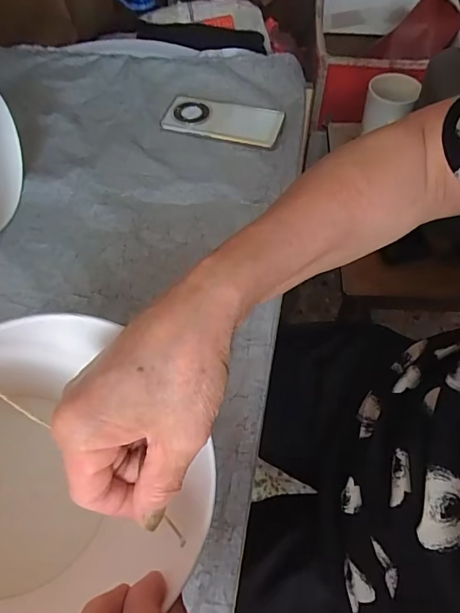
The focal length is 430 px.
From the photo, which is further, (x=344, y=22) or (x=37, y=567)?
(x=344, y=22)

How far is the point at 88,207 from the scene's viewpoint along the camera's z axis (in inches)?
20.08

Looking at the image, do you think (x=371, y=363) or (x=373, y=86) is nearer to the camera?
(x=371, y=363)

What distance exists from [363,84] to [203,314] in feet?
3.797

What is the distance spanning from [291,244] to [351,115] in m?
1.137

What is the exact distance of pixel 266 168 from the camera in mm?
542

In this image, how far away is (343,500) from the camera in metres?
0.379

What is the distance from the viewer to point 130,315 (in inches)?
17.11

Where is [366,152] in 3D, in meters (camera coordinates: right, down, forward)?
(0.089, -0.101, 0.285)

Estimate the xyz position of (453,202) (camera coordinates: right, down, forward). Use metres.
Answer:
(0.164, -0.076, 0.318)

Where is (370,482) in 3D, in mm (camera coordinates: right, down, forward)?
(119, 149, 368)

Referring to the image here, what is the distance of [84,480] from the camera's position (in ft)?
0.682

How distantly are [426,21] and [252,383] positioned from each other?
4.215ft

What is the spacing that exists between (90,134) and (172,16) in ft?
2.068

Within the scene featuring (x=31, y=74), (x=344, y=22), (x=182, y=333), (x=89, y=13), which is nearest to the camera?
(x=182, y=333)

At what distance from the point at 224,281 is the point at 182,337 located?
35 millimetres

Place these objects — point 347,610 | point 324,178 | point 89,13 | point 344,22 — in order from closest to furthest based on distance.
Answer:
point 324,178 < point 347,610 < point 89,13 < point 344,22

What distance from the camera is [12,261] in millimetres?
470

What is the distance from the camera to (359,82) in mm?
1134

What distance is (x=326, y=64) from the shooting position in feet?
3.610

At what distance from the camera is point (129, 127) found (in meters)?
0.591

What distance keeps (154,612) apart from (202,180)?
45.1cm

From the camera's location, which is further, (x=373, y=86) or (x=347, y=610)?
(x=373, y=86)
